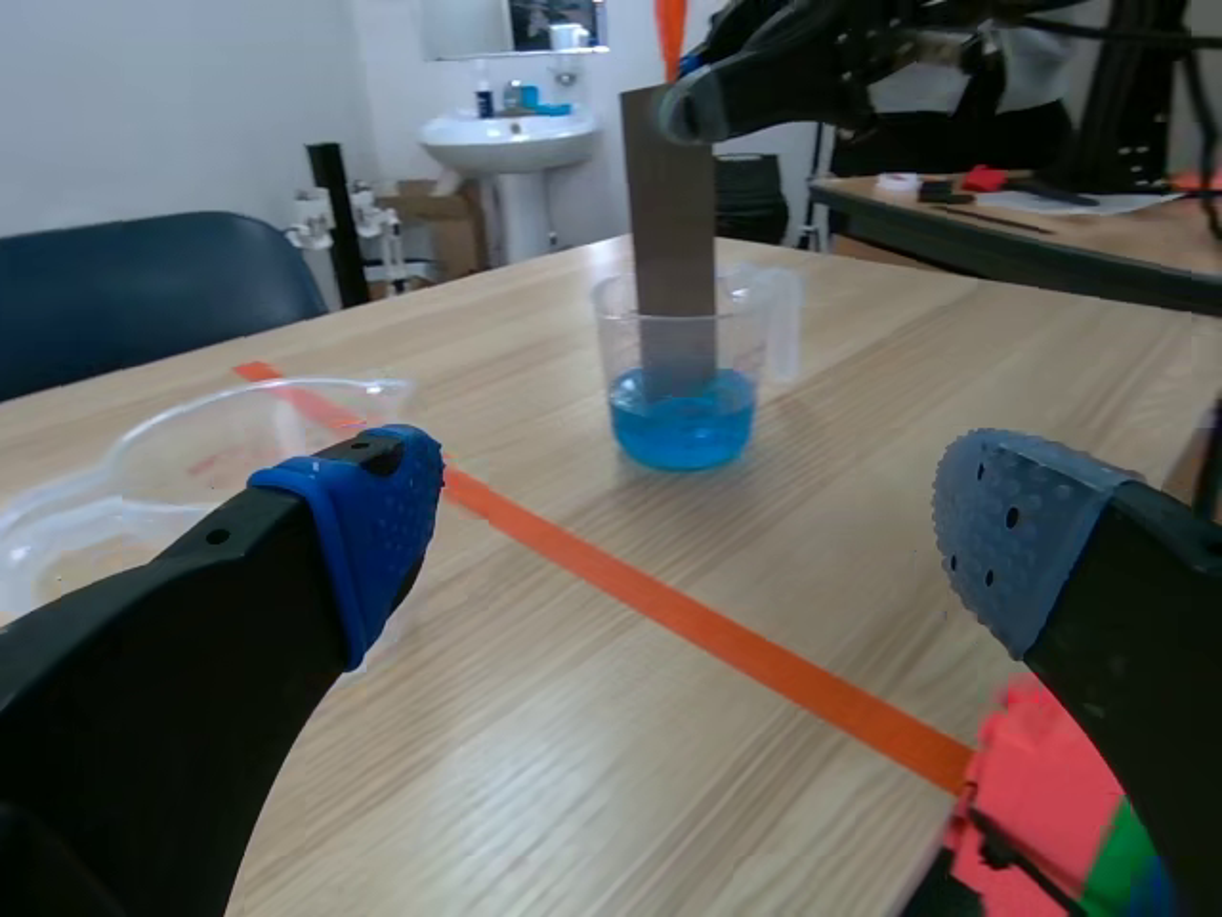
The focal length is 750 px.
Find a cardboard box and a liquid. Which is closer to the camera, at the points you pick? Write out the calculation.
Cardboard box: at (451, 214), depth ≈ 251.3 cm
Liquid: at (673, 434), depth ≈ 37.2 cm
Depths: 37.2 < 251.3
Answer: liquid
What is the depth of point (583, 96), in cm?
248.7
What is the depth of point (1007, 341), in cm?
54.8
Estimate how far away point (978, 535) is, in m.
0.107
